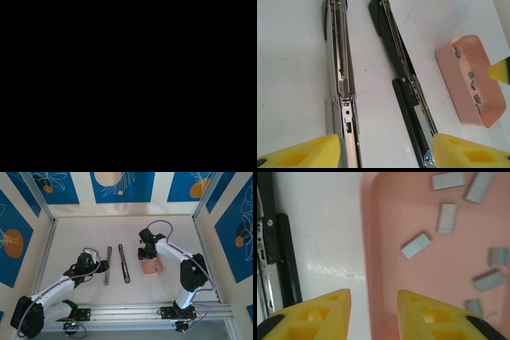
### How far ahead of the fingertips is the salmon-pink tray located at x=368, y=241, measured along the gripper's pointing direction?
0.046 m

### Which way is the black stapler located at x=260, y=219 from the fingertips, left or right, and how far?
Left 0.105 m

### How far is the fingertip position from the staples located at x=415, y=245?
0.082 m

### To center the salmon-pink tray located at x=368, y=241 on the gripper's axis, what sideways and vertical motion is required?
Left 0.004 m and up 0.011 m

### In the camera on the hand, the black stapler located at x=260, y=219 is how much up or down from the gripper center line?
Up 0.016 m

